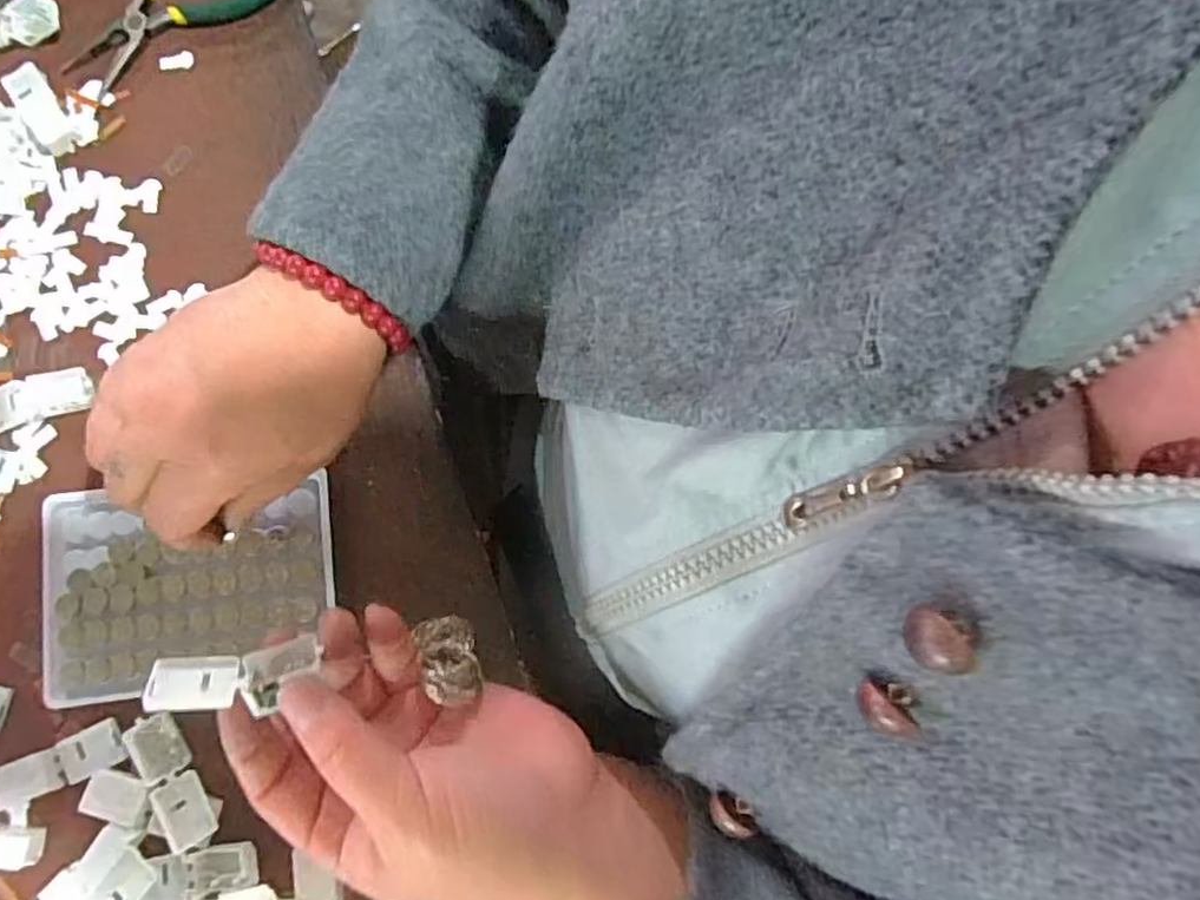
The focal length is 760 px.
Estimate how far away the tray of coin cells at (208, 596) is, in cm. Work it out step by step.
Edges: (41, 592), (335, 592)
Physical size ≈ 13.2 cm
Apparent size = 335 - 41 = 294 px
Distance = focal length × physical size / apparent size = 760 × 13.2 / 294 = 34.1 cm
